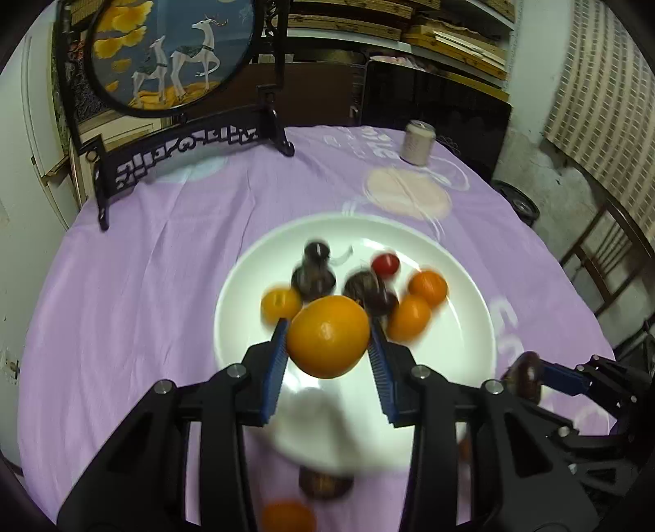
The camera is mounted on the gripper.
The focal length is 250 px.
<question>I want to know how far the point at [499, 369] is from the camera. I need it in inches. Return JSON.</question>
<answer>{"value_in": 8.1}</answer>
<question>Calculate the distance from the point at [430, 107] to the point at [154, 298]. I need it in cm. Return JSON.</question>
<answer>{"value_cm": 134.2}</answer>
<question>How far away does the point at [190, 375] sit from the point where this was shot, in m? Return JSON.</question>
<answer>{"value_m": 0.176}</answer>
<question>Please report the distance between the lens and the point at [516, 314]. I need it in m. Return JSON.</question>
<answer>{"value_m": 0.251}</answer>
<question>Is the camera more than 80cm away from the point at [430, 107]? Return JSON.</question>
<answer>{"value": true}</answer>
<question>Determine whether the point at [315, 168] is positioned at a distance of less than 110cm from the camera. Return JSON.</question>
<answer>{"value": true}</answer>
